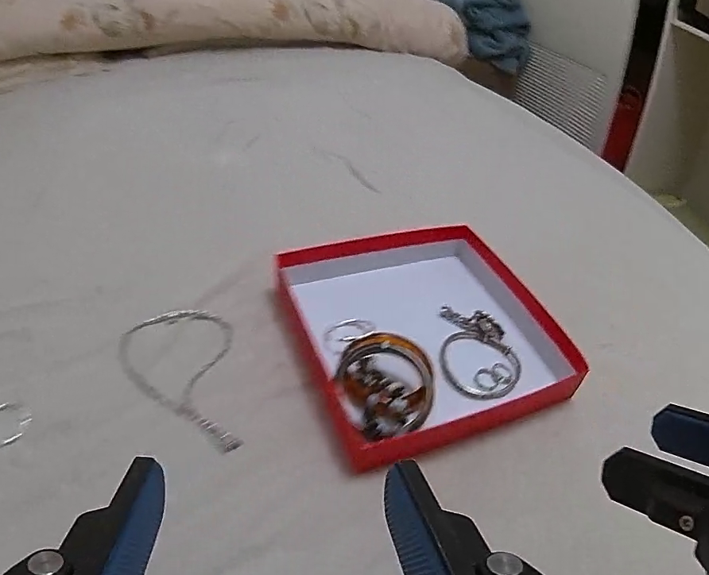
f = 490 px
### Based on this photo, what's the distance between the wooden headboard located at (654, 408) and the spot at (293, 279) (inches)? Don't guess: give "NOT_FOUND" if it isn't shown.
NOT_FOUND

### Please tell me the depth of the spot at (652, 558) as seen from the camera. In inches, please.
10.8

